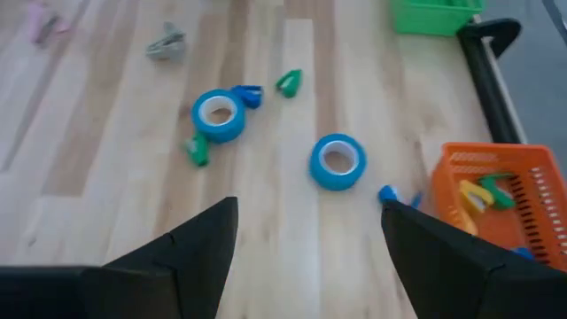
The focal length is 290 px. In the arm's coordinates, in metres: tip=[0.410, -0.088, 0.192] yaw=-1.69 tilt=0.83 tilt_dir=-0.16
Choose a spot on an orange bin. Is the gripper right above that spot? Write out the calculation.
Orange bin: pixel (498, 229)
Spot straight below the gripper: (284, 270)
Error right in the picture ≈ 0.234 m
Error up in the picture ≈ 0.044 m
Picture right, in the arm's axes = (cos(yaw), sin(yaw)) = (cos(-1.69), sin(-1.69)) = (-0.119, -0.993)
Picture up, in the arm's axes = (-sin(yaw), cos(yaw)) = (0.993, -0.119)
Move = error right · picture right + error up · picture up = 0.234 · (-0.119, -0.993) + 0.044 · (0.993, -0.119) = (0.016, -0.238) m
New position = tip + move = (0.410, -0.088) + (0.016, -0.238) = (0.426, -0.326) m
Length of the move = √(0.016² + (-0.238)²) = 0.239 m
Lined up (within 0.02 m)? 0.239 ≥ 0.02, so no
